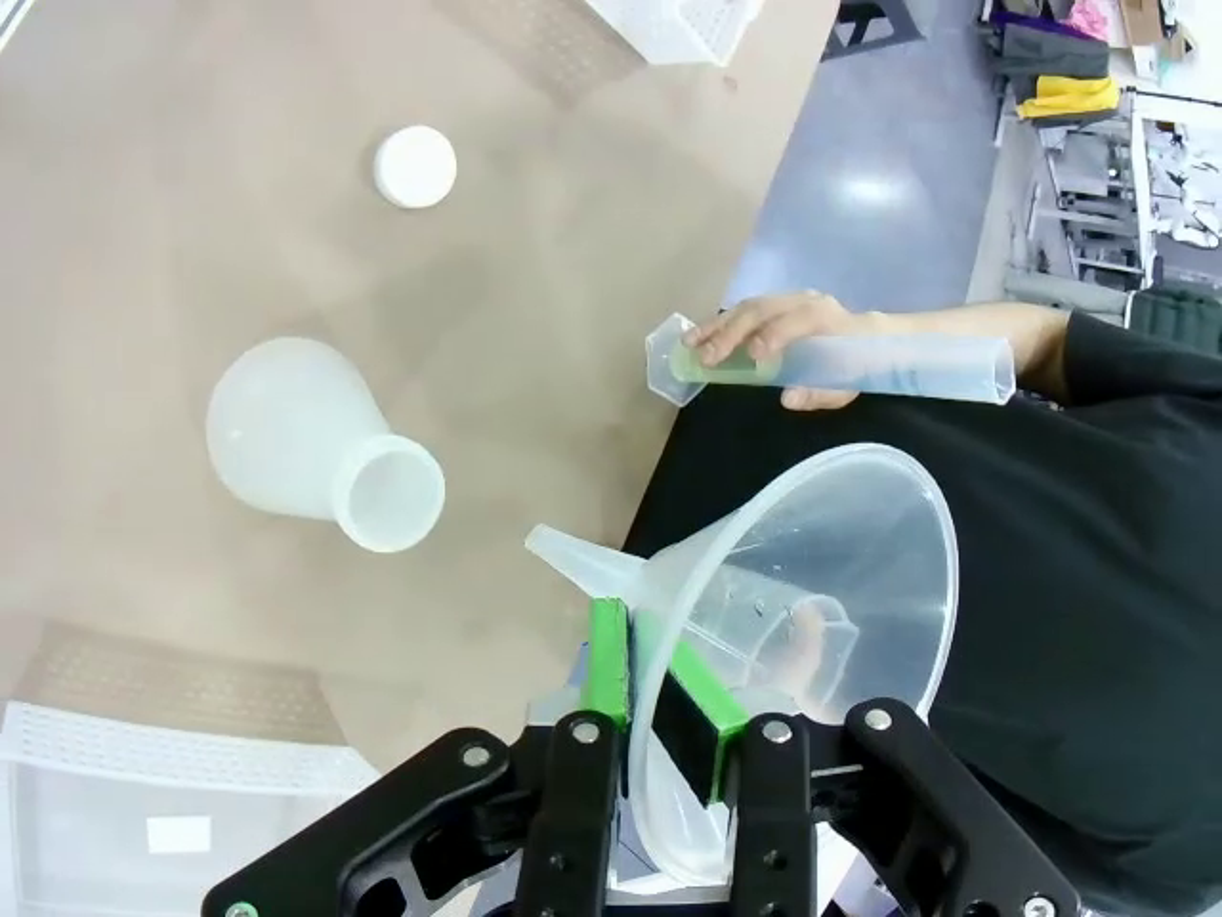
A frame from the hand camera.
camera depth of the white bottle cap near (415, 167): 38.9cm.
